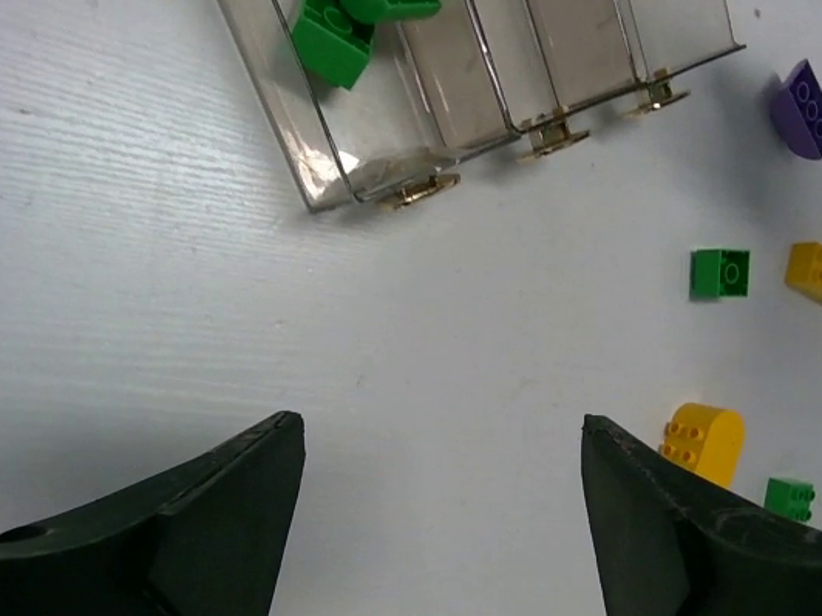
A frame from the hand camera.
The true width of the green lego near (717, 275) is 3.9 cm.
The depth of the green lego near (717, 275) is 39.4 cm.
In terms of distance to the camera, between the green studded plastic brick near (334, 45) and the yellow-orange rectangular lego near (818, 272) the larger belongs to the yellow-orange rectangular lego.
